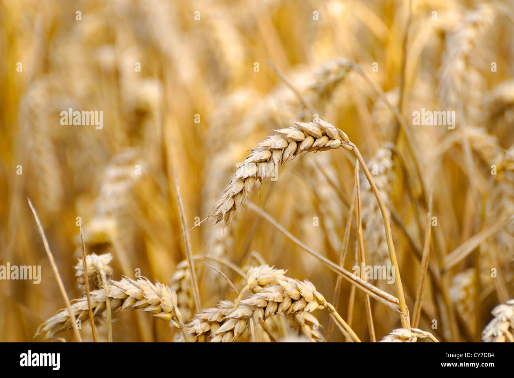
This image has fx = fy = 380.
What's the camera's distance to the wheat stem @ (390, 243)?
193 millimetres

